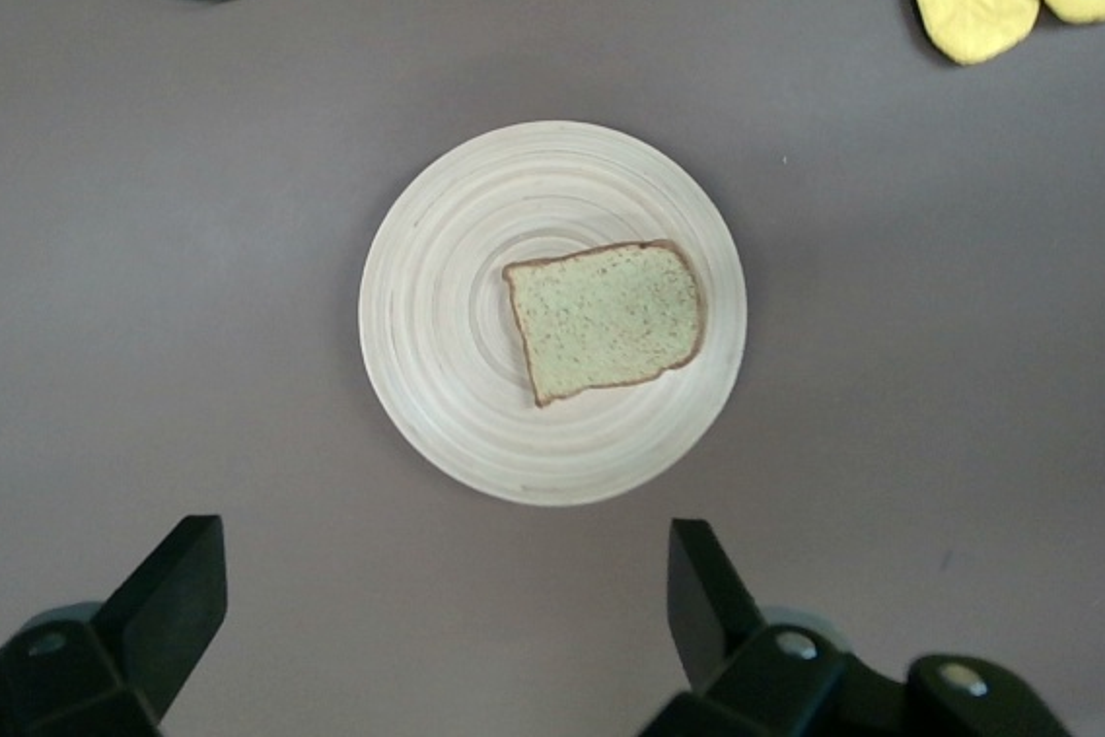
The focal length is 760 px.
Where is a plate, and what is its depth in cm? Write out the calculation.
Position in the image: (541, 187)
Endpoints: (416, 449), (689, 177)
Size in the image = √((689 - 416)² + (449 - 177)²) = 385 px
True size ≈ 30.7 cm
Depth = focal length × true size / size in the image = 760 × 30.7 / 385 = 60.6 cm
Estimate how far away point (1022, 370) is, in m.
0.634
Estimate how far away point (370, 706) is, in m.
0.657
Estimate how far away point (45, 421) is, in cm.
63.1
